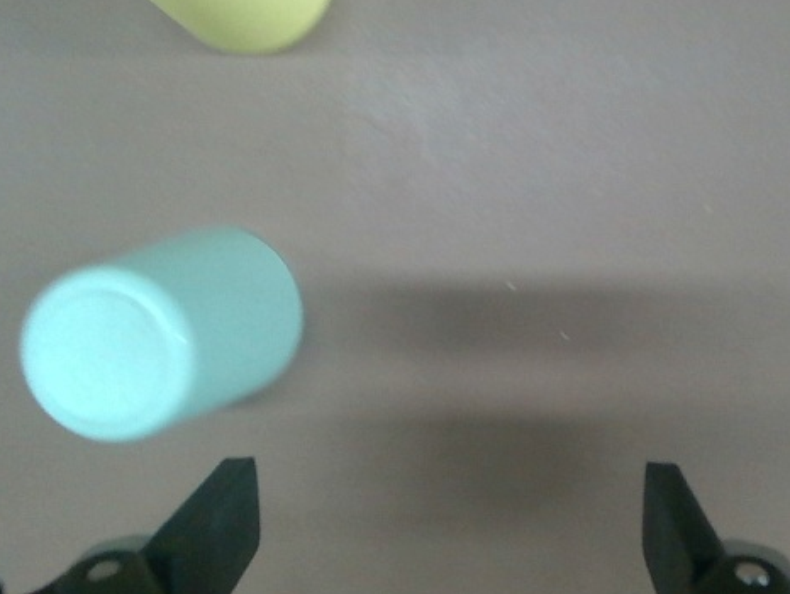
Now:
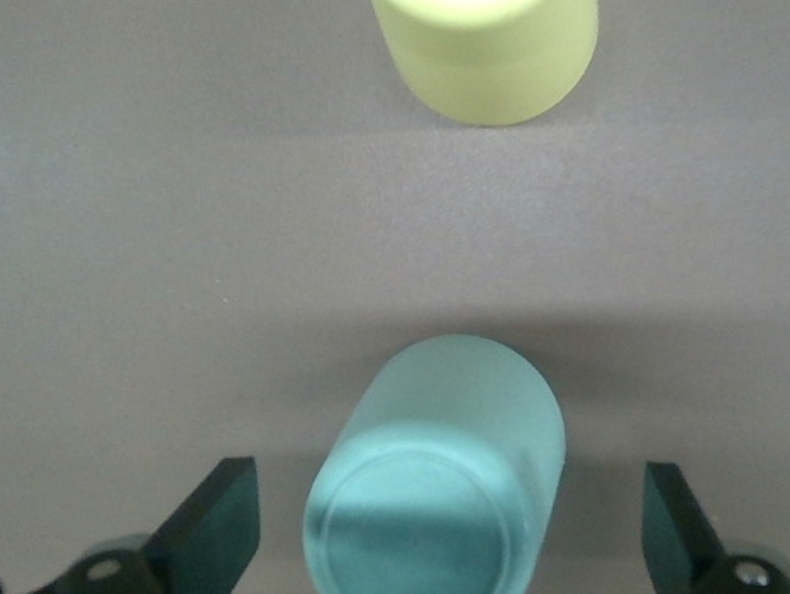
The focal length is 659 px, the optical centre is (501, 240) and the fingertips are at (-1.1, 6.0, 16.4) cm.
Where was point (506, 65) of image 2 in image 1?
[212, 2]
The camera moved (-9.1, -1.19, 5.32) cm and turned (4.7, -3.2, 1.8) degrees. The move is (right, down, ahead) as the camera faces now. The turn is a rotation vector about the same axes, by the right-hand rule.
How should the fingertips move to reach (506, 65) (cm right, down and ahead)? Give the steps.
In image 1: (212, 2)
Lens distortion: small
Corrected for the turn = (212, 2) rotated by (-4.7, 3.2, -1.8) degrees = (255, 74)
Shift in x = 255 - 506 = -251 px
Pixels from centre = 255 - 501 = -246 px
Depth = (focal length × move right - pixels from centre × move ahead) / shift = (659 × (-9.1) - (-246) × 5.32) / (-251) = (-5996.9 - (-1308.72)) / (-251) = -4688.18 / (-251) = 18.7 cm
Right of the camera = (x - centre x) × depth / focal length = (506 - 501) × 18.7 / 659 = 0.1 cm
Down from the camera = (y - centre y) × depth / focal length = (65 - 240) × 18.7 / 659 = -5.0 cm
From the fingertips = (right, down, depth) - fingertips = (0.1, -5.0, 18.7) - (-1.1, 6.0, 16.4) = (1.2, -11.0, 2.3) cm
Between the fingers? no
